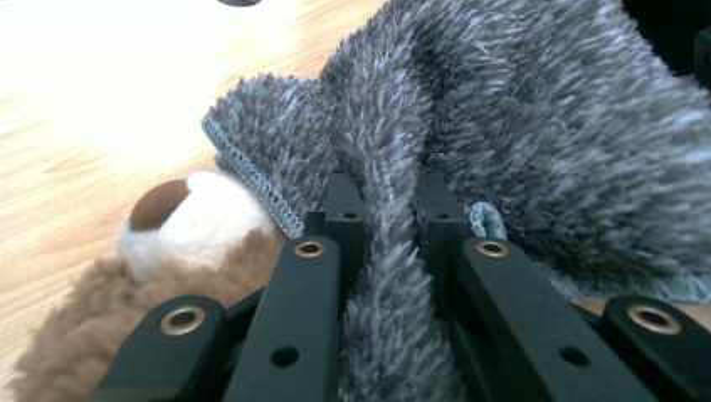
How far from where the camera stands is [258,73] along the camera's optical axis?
31.3 centimetres

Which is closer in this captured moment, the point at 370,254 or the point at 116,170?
the point at 370,254

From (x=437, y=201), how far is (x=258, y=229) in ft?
0.229

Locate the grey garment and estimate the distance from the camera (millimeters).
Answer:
[538, 125], 108 millimeters

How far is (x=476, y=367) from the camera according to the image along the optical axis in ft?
0.222

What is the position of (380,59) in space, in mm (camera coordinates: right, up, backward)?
(8, 45, -116)

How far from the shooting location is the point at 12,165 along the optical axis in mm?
227

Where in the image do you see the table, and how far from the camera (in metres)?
(101, 74), 0.285 metres

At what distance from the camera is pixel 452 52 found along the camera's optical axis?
117 mm

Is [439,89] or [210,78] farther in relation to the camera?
[210,78]

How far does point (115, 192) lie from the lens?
227 mm

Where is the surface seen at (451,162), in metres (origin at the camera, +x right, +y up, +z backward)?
(0.033, 0.014, -0.127)

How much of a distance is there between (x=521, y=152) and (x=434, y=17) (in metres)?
0.051

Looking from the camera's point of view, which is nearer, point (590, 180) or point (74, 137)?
point (590, 180)

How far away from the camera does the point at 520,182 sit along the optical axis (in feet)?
0.370

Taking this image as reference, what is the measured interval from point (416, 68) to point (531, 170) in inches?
1.90

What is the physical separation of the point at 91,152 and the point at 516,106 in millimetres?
261

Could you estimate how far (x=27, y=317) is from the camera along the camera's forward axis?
7.10 inches

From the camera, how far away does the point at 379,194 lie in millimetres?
94
